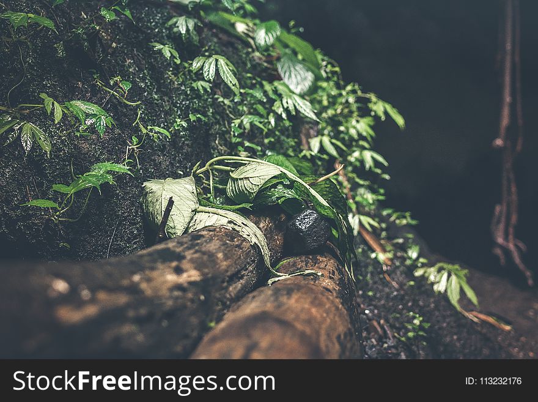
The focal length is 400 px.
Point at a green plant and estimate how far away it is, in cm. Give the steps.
Position in the image: (247, 196)
Opposite edges: (144, 192), (344, 207)
Apparent size = √((344 - 144)² + (207 - 192)²) = 201 px
Physical size ≈ 24.4 cm
Distance = focal length × physical size / apparent size = 400 × 24.4 / 201 = 48.6 cm
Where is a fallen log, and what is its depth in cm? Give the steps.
Position in the image: (291, 319)
Opposite edges: (192, 354), (355, 298)
Apparent size = √((355 - 192)² + (354 - 298)²) = 172 px
Physical size ≈ 14.2 cm
Distance = focal length × physical size / apparent size = 400 × 14.2 / 172 = 33.0 cm
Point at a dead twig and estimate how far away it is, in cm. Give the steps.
Position in the image: (164, 221)
Opposite edges: (157, 243), (171, 197)
Apparent size = √((171 - 157)² + (243 - 197)²) = 48 px
Physical size ≈ 5.2 cm
Distance = focal length × physical size / apparent size = 400 × 5.2 / 48 = 43.3 cm
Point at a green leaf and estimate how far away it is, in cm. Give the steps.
Position in the image: (233, 224)
Opposite edges: (196, 211), (268, 247)
Apparent size = √((268 - 196)² + (247 - 211)²) = 80 px
Physical size ≈ 8.9 cm
Distance = focal length × physical size / apparent size = 400 × 8.9 / 80 = 44.5 cm
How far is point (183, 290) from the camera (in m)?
0.32
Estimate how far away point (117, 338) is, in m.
0.27
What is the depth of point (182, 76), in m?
0.58
